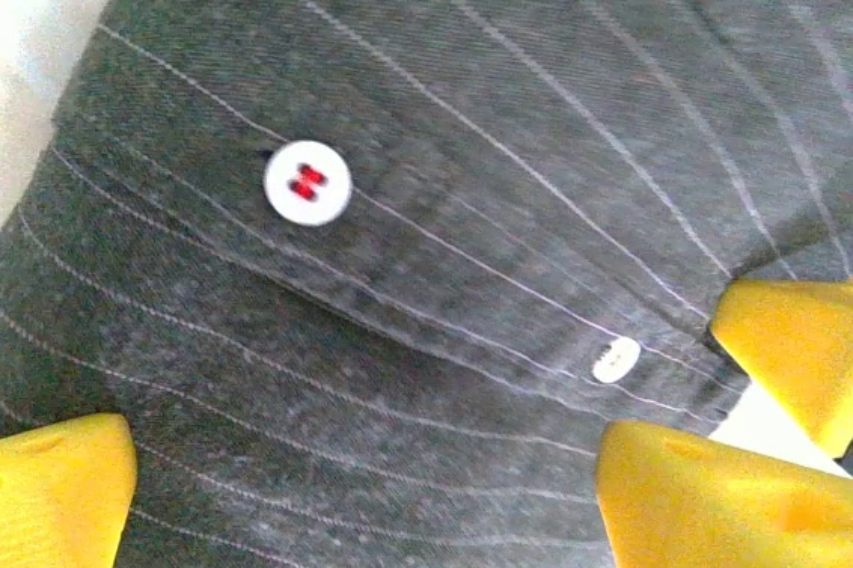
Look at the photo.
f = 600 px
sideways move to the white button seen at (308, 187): 0.3 inches to the left.
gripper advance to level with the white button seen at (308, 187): 0.5 inches.
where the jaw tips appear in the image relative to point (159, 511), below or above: Above.
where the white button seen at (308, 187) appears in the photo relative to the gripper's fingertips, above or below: Above.
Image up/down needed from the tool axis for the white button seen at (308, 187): Up.
